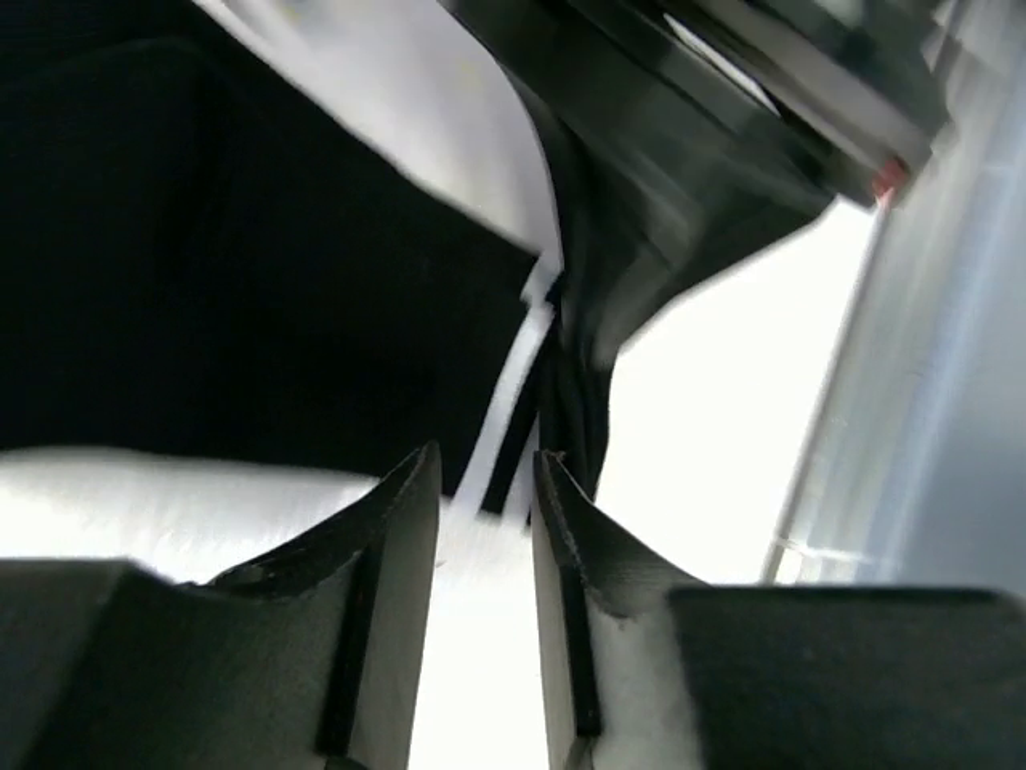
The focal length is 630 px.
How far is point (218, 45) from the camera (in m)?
0.154
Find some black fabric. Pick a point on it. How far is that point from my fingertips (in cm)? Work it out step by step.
Where the fingertips would meet: pixel (485, 463), depth ~ 14.9 cm
Black fabric: pixel (230, 287), depth ~ 16.4 cm
Ahead = object depth - fingertip depth = 16.4 - 14.9 = 1.5 cm
Right of the fingertips ~ -6.8 cm
Down from the fingertips ~ -4.4 cm
Straight-line distance = sqrt(ahead**2 + right**2 + down**2) = sqrt(1.5**2 + (-6.8)**2 + (-4.4)**2) = 8.2 cm
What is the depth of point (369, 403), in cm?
18.7
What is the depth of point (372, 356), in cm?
18.5
